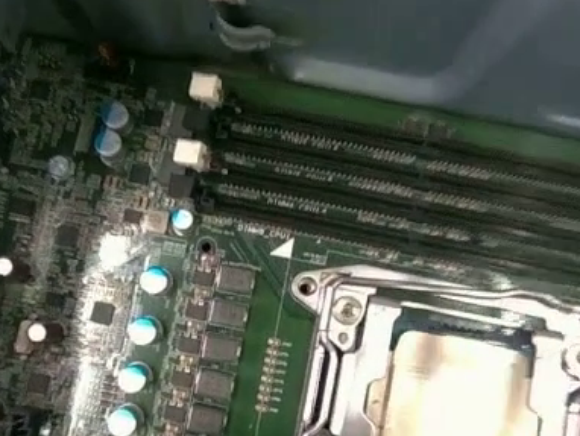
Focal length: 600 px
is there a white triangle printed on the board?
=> Yes, there is.
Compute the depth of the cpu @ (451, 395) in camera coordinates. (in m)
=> 0.175m
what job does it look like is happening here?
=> Looks like someone is inspecting or servicing the inside of a computer.
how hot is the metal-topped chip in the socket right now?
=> Can't tell its temperature from a photo.
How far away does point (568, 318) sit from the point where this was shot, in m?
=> 0.187m
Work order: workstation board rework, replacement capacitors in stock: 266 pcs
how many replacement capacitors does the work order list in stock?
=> The work order lists 266 pcs in stock.
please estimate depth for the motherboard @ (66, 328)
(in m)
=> 0.177m
